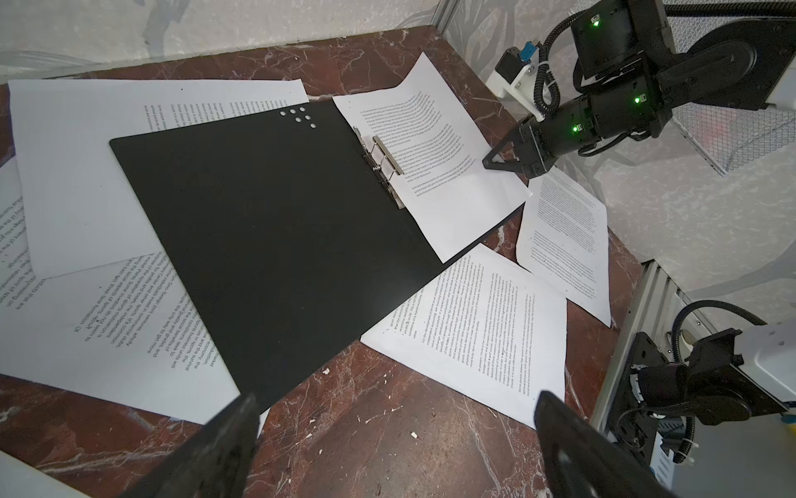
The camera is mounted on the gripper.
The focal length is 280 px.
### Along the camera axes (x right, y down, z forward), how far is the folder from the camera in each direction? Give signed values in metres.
-0.112, 0.006, 0.324

